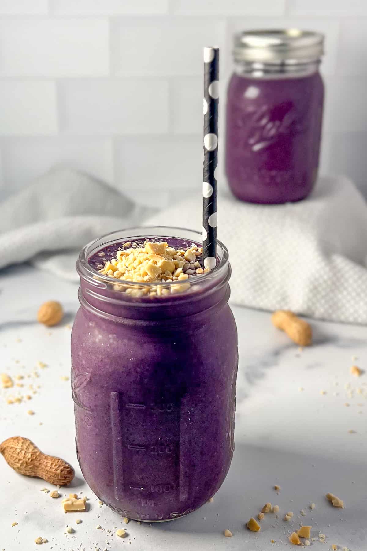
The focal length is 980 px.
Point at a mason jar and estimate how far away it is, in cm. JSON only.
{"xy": [153, 385], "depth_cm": 48.3}
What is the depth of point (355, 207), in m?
0.80
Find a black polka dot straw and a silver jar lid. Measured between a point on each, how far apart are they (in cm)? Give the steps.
Black polka dot straw: pixel (210, 155), depth ~ 48.2 cm
Silver jar lid: pixel (278, 46), depth ~ 71.2 cm
Gap across the image ~ 12.1 cm
Depth gap = 71.2 - 48.2 = 23.0 cm
Distance = sqrt(gap across the image**2 + depth gap**2) = sqrt(12.1**2 + 23.0**2) = 26.0 cm
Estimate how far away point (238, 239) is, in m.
0.74
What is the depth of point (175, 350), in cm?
48.3
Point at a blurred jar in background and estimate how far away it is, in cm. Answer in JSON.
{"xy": [275, 115], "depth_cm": 73.1}
